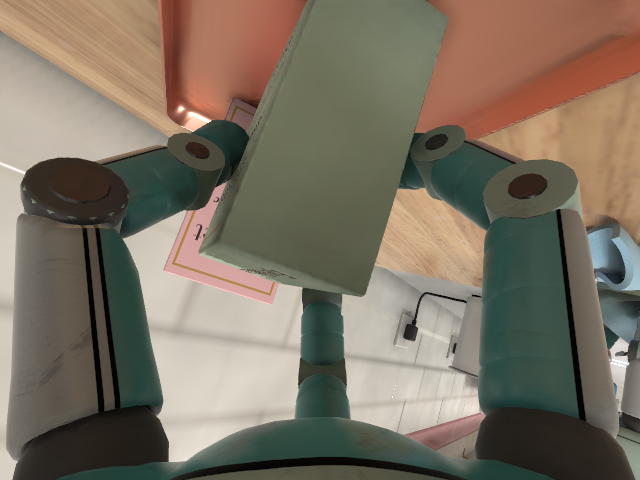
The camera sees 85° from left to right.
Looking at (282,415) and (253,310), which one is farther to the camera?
(282,415)

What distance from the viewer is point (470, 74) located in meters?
0.150

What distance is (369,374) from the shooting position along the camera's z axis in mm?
789

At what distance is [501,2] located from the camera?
116 mm

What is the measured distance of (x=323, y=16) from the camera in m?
0.090

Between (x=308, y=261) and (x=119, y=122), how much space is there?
0.317m

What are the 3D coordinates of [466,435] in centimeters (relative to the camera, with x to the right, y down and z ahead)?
(72.8, 97.2, 172.5)

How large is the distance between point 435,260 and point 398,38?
0.443 m

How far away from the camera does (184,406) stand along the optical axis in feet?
1.359

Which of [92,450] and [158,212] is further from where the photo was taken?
[158,212]

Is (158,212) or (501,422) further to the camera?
(158,212)

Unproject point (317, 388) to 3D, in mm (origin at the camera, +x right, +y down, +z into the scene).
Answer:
(-1, 52, 121)

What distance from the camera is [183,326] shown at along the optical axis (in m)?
0.398

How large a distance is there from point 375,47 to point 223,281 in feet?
0.534

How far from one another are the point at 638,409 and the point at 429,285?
1.834 ft

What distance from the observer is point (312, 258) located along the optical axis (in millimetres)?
84

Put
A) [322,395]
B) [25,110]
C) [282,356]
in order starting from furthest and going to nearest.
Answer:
1. [282,356]
2. [25,110]
3. [322,395]

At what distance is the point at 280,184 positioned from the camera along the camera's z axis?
82 mm

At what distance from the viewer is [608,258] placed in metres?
0.255

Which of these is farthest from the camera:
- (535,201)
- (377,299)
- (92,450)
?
(377,299)

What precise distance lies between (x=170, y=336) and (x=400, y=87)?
0.378 m

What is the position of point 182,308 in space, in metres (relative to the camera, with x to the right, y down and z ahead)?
(-0.156, 0.078, 0.394)

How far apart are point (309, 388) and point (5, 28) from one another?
31.9 cm
